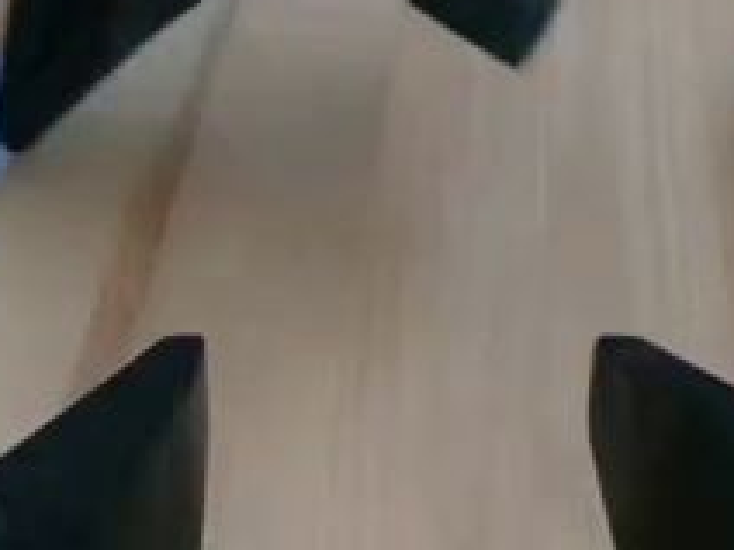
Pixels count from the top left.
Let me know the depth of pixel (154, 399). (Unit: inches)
Approximately 3.5 inches
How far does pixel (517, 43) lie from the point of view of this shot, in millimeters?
Approximately 227 millimeters
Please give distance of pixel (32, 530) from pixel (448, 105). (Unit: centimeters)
Approximately 25.2 centimeters
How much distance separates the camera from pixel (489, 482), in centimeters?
Approximately 24.1 centimeters
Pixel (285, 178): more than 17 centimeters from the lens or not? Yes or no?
Yes
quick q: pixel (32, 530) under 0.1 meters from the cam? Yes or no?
Yes
